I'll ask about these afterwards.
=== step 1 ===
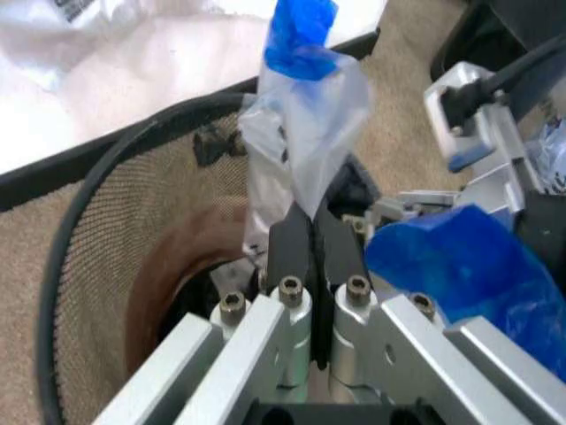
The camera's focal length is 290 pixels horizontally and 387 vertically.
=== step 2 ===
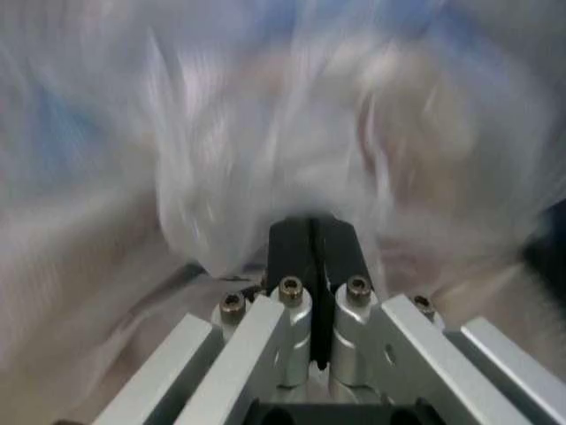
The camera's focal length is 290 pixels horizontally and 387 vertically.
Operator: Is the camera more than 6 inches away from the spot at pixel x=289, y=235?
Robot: No.
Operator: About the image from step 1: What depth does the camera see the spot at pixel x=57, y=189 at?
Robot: I'd estimate 17.5 inches.
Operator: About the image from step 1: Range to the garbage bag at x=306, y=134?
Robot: The depth is 5.4 inches.
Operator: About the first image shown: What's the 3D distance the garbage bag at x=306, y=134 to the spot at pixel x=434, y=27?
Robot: Looks like 36.1 inches.
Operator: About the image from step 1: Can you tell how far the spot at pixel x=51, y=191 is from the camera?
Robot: Maybe 17.4 inches.
